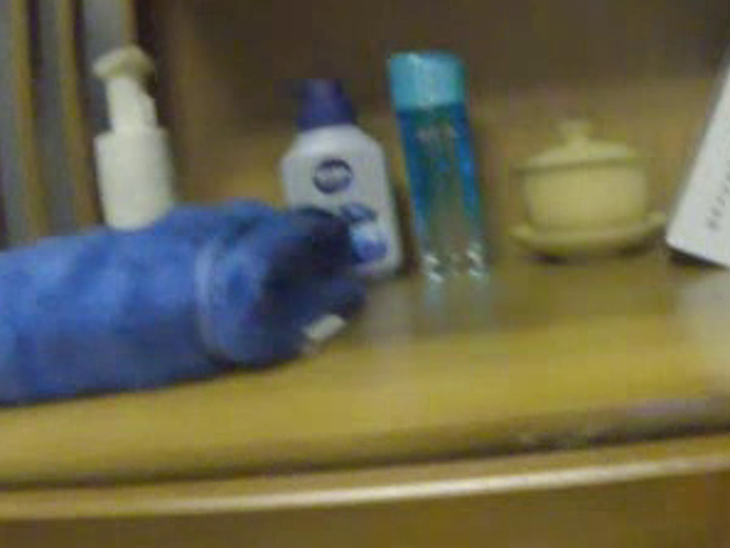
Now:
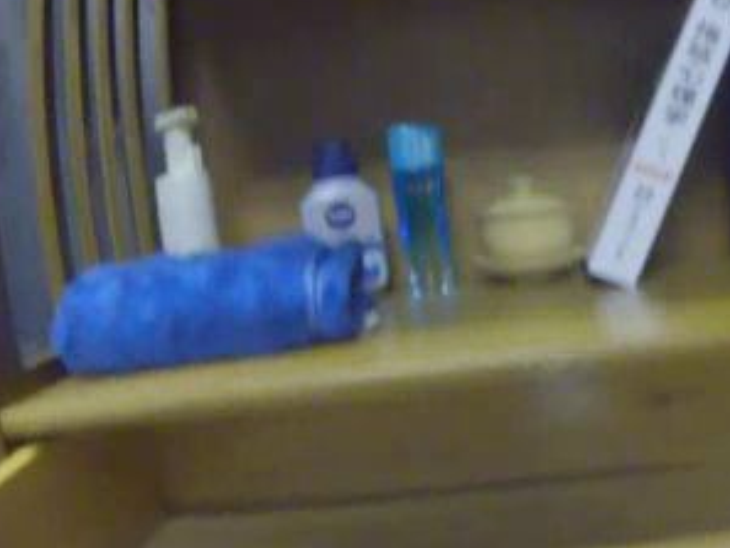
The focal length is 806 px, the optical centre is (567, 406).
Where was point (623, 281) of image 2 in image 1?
[720, 260]
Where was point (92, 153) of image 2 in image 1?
out of view
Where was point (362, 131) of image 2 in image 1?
[366, 68]
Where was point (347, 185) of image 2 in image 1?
[342, 136]
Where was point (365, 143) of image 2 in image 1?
[365, 82]
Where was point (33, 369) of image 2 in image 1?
out of view
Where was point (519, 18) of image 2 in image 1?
out of view
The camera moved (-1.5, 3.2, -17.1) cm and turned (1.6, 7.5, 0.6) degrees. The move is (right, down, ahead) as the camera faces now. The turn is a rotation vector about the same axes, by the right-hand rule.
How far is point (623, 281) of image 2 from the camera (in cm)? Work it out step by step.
Same point in image 1: (720, 260)
Lens distortion: too large to triangulate
Estimated depth ≈ 52.1 cm
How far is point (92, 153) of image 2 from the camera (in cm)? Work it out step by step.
Same point in image 1: out of view, so can't triangulate
Estimated depth ≈ 43.3 cm
